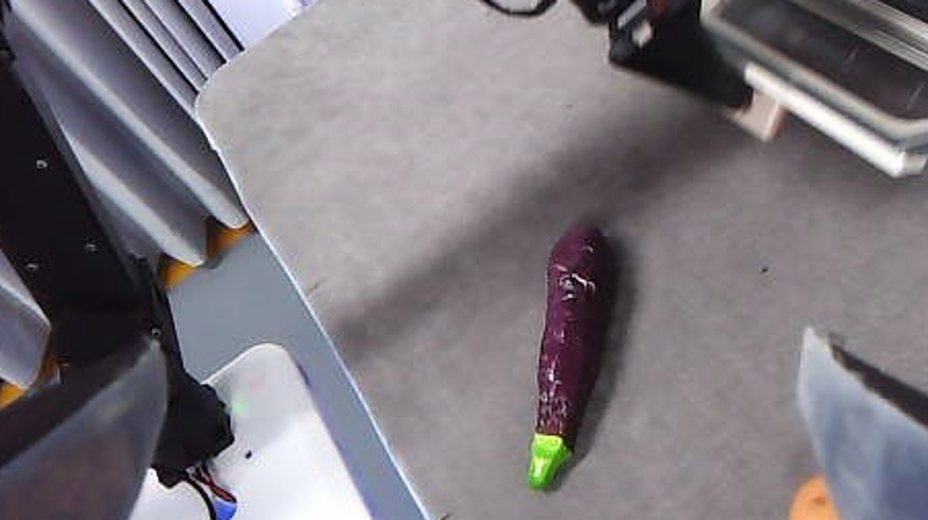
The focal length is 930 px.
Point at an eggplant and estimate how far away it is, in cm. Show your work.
Location: (566, 348)
Opposite edges: (540, 352), (602, 359)
Size in pixels = √((602 − 540)² + (359 − 352)²) = 62 px
Physical size ≈ 3.8 cm
Distance from the camera = focal length × physical size ÷ size in pixels = 930 × 3.8 ÷ 62 = 57.0 cm
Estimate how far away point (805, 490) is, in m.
0.453
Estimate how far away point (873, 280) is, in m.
0.547
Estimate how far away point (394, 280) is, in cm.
67.6
